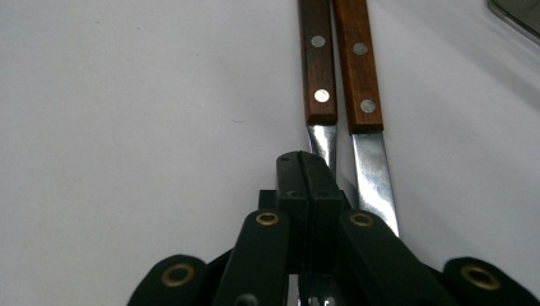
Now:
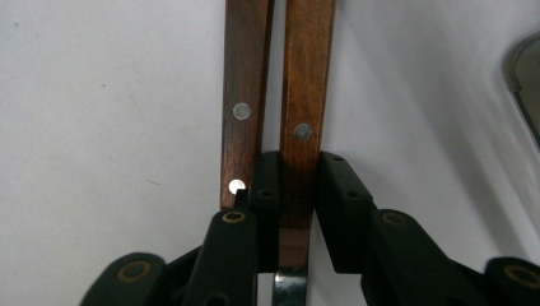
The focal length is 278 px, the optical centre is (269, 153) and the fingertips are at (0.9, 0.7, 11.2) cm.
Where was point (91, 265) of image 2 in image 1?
[169, 217]
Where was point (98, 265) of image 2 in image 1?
[176, 217]
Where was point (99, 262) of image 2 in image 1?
[179, 211]
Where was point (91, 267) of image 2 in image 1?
[169, 219]
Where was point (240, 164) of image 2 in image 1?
[322, 77]
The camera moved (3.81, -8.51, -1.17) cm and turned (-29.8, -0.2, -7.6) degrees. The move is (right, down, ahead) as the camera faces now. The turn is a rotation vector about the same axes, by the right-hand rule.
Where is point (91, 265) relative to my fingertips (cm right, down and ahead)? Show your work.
In image 1: (169, 217)
Lens distortion: small
With the camera's turn undone = (169, 217) rotated by (29.8, 0.2, 7.6) degrees = (169, 55)
Shift in y = 55 - 265 = -210 px
Pixels from centre = 55 - 153 = -98 px
Depth = (focal length × move down - pixels from centre × move ahead) / shift = (278 × (-8.51) - (-98) × (-1.17)) / (-210) = (-2365.78 - 114.66) / (-210) = -2480.44 / (-210) = 11.8 cm
Right of the camera ≈ -7.7 cm
Down from the camera ≈ 4.8 cm
Offset = (right, down, depth) - fingertips = (-7.7, 4.8, 11.8) - (0.9, 0.7, 11.2) = (-8.6, 4.1, 0.6) cm
Between the fingers? no
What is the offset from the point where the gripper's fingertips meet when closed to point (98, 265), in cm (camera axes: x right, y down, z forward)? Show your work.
In image 1: (176, 217)
Lens distortion: small
With the camera's turn undone = (176, 217) rotated by (29.8, 0.2, 7.6) degrees = (176, 56)
Shift in y = 56 - 265 = -209 px
Pixels from centre = 56 - 153 = -97 px
Depth = (focal length × move down - pixels from centre × move ahead) / shift = (278 × (-8.51) - (-97) × (-1.17)) / (-209) = (-2365.78 - 113.49) / (-209) = -2479.27 / (-209) = 11.9 cm
Right of the camera = (x - centre x) × depth / focal length = (98 - 269) × 11.9 / 278 = -7.3 cm
Down from the camera = (y - centre y) × depth / focal length = (265 - 153) × 11.9 / 278 = 4.8 cm
Offset = (right, down, depth) - fingertips = (-7.3, 4.8, 11.9) - (0.9, 0.7, 11.2) = (-8.2, 4.1, 0.7) cm
Between the fingers? no
